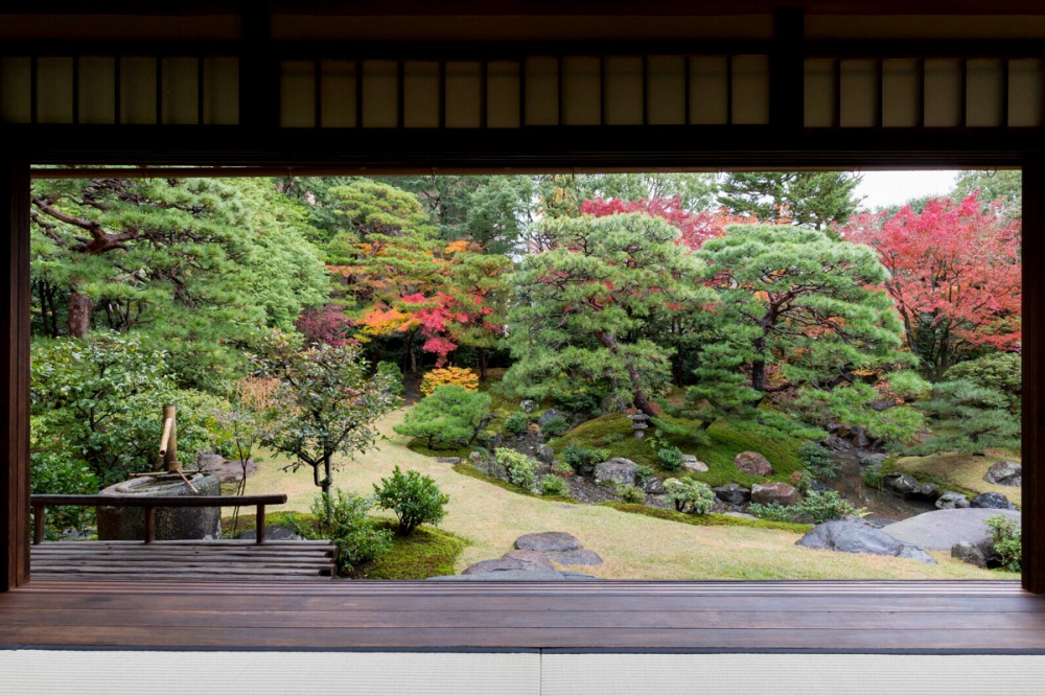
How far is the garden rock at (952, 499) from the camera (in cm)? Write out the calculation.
Opposite edges: (935, 504), (969, 501)
Actual size ~ 37.7 cm
Size in the image = sqrt((969 - 935)**2 + (504 - 501)**2) = 34 px
Focal length ~ 560 px
Depth = focal length * actual size / size in the image = 560 * 37.7 / 34 = 620.9 cm
